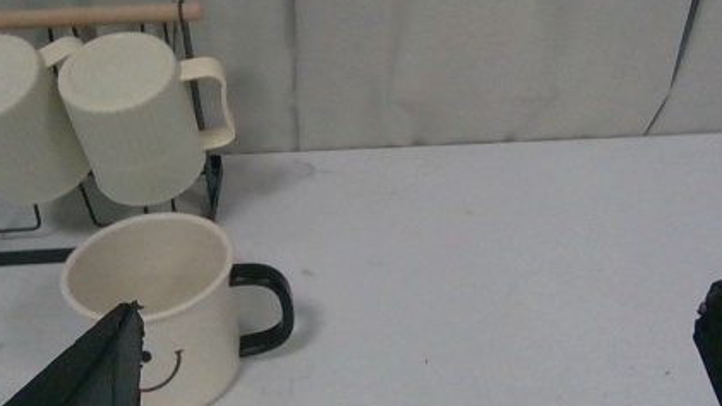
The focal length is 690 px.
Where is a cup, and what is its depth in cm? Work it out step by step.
Location: (167, 264)
Edges: (129, 219), (234, 378)
Apparent size = √((234 − 129)² + (378 − 219)²) = 191 px
Real size ≈ 11.6 cm
Depth = focal length × real size / apparent size = 690 × 11.6 / 191 = 41.9 cm
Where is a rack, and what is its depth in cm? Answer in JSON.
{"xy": [170, 16], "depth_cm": 48.1}
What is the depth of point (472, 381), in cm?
41.4
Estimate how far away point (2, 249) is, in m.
0.53
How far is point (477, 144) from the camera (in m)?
0.66
